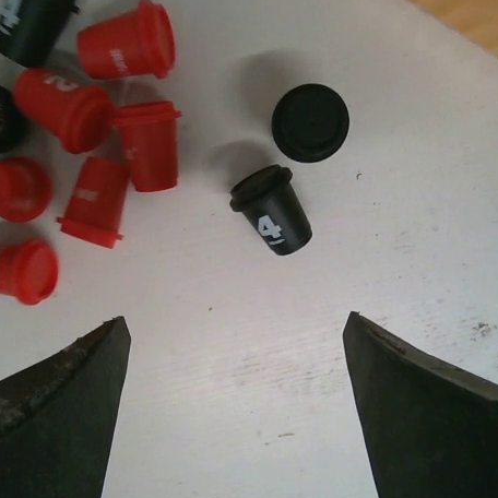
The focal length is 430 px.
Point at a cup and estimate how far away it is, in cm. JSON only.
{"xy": [133, 43], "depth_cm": 20.2}
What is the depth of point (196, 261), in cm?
25.4
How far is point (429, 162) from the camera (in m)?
0.24
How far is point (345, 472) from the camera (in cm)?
28.2
